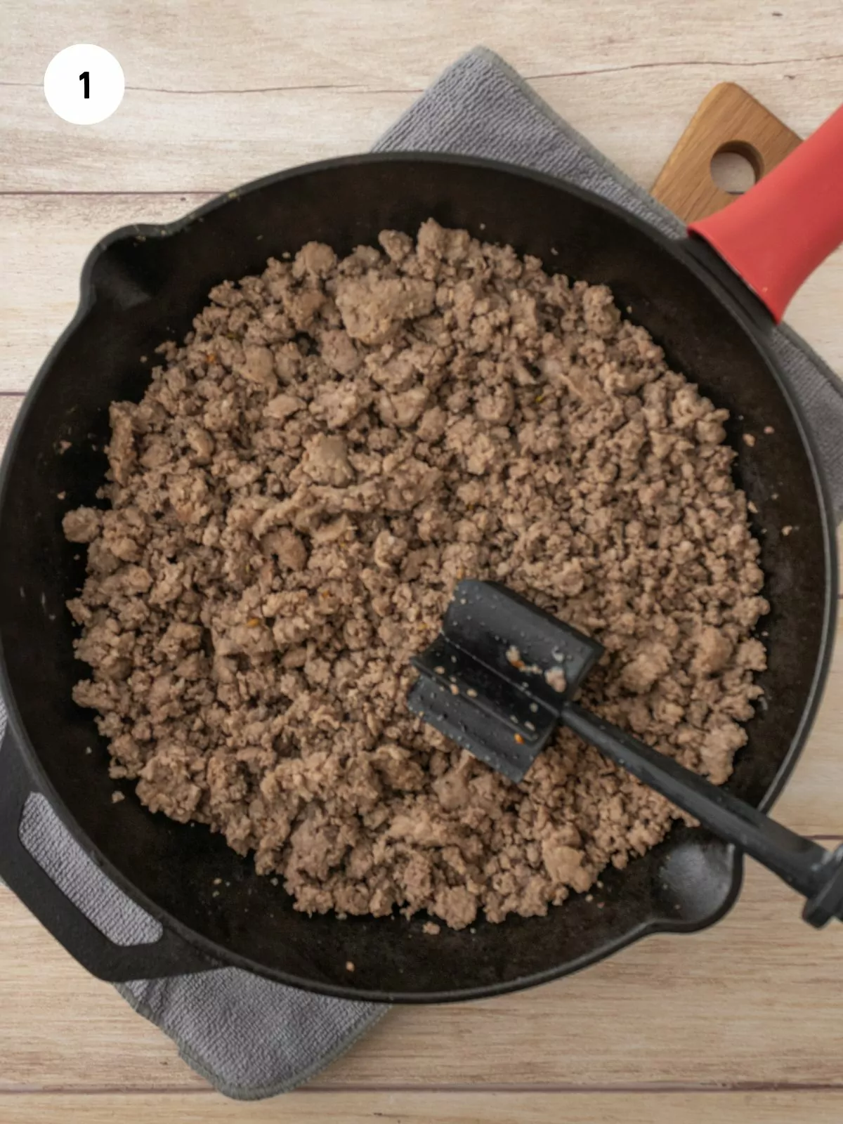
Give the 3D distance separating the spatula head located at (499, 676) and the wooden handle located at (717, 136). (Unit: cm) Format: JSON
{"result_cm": 22.6}
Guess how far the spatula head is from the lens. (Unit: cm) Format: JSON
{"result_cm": 52.8}
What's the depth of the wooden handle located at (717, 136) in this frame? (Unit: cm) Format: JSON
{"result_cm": 57.2}
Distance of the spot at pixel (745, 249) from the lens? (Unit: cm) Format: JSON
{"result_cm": 51.1}
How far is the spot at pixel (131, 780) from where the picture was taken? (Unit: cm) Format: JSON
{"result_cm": 56.2}
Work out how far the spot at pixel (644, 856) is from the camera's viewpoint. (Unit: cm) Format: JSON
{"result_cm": 54.9}
